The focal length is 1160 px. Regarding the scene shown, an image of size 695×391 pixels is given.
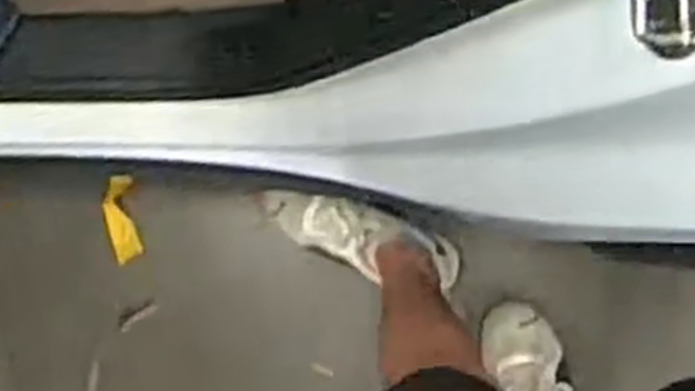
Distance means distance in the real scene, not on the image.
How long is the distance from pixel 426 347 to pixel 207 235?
1.358 feet

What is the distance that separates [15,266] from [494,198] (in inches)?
28.69

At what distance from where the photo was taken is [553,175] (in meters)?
1.150

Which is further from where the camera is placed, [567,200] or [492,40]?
[567,200]

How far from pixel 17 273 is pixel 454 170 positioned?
0.691 metres

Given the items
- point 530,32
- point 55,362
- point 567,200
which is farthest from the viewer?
point 55,362

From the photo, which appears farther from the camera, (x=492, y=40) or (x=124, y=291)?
(x=124, y=291)

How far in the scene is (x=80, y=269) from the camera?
63.27 inches

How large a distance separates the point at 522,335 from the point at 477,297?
0.075m

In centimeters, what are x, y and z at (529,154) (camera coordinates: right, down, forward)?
(17.7, -4.0, 116.2)

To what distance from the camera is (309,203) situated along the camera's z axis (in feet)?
4.811

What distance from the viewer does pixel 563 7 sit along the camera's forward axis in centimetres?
78.8

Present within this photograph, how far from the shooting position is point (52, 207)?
5.175ft

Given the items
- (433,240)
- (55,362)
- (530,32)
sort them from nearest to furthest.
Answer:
(530,32), (433,240), (55,362)

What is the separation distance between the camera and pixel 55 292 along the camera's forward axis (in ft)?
5.260

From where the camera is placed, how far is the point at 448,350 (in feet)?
4.115

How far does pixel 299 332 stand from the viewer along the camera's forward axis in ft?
5.108

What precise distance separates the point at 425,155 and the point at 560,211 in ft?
0.563

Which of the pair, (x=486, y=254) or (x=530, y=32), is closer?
(x=530, y=32)

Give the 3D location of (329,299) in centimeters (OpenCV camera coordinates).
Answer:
(-2.4, 13.7, 152.2)

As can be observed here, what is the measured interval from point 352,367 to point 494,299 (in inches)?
8.02

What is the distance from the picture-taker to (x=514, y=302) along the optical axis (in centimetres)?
149.7

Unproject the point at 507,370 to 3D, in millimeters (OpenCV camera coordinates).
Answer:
(200, 220, 1476)
